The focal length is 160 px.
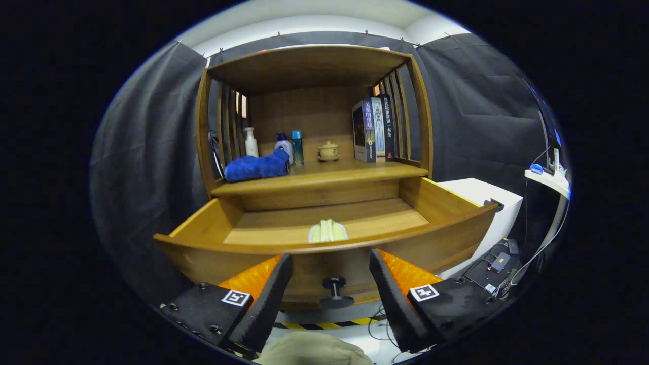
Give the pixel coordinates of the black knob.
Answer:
(335, 291)

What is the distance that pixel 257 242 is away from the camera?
315mm

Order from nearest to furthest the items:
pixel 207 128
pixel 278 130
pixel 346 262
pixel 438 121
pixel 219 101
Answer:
pixel 346 262 < pixel 207 128 < pixel 219 101 < pixel 278 130 < pixel 438 121

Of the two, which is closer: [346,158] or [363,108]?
[363,108]

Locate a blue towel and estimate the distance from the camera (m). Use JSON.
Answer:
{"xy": [256, 167], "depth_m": 0.396}

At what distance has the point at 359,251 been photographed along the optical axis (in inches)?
5.47

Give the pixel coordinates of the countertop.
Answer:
(350,170)

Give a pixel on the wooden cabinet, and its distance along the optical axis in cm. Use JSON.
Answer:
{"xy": [314, 101], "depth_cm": 61.5}

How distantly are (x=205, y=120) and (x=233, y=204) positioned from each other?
10.68 inches

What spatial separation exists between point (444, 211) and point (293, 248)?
0.30 meters

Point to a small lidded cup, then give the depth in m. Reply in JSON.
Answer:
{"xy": [328, 150], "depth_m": 0.601}

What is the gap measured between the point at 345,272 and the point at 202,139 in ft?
1.35

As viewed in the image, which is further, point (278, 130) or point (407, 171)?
point (278, 130)

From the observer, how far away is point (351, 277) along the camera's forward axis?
0.15 metres

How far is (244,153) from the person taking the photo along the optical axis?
0.57 m

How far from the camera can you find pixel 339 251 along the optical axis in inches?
5.39

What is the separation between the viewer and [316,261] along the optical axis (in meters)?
0.14

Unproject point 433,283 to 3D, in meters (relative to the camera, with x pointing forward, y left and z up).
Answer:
(0.067, -0.066, -0.072)

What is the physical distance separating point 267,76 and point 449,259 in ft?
2.36

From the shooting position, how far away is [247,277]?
3.47 inches

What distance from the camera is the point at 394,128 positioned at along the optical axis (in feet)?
1.63

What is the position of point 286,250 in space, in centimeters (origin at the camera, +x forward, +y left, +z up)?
(13.5, 3.9, -7.0)
